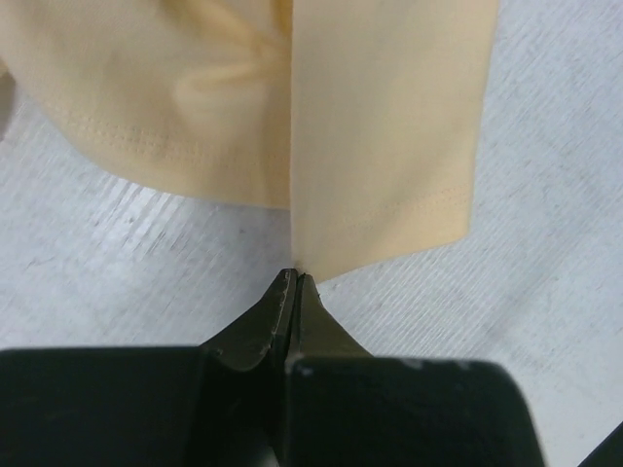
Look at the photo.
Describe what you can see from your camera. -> My dark gripper fingers are closed together in front of a pale yellow-beige piece of fabric with stitched hems, which is over a light grey surface.
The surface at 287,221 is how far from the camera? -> The surface at 287,221 sits about 6.4 in away.
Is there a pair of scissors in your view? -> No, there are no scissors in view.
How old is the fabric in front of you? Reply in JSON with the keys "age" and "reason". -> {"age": null, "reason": "I can't tell how old the fabric is from a photo."}
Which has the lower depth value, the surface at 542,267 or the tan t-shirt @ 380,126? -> The closer one is the tan t-shirt @ 380,126.
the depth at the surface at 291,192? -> Roughly 6.1 in from the viewpoint.
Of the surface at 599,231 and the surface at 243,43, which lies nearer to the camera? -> Should be the surface at 243,43.
